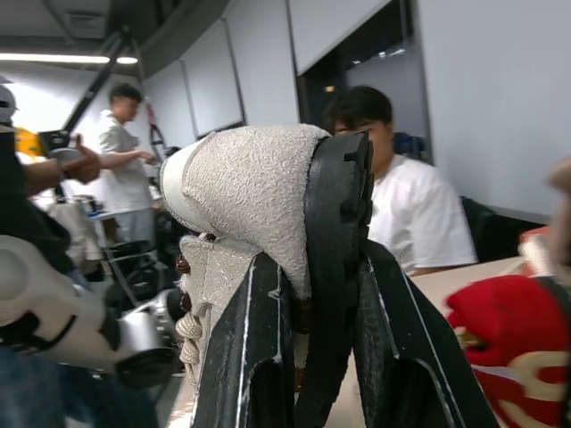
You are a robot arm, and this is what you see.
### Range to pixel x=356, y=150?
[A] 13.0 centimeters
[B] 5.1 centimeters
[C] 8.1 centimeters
[C]

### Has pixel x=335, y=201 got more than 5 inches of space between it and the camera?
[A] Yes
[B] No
[B]

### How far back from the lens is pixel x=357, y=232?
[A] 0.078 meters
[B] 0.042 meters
[A]

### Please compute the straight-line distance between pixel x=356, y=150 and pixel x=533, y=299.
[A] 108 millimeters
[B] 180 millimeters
[B]

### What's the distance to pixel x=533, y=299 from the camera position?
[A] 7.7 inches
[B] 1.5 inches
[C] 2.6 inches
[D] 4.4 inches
[A]

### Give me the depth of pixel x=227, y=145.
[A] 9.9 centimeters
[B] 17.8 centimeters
[A]

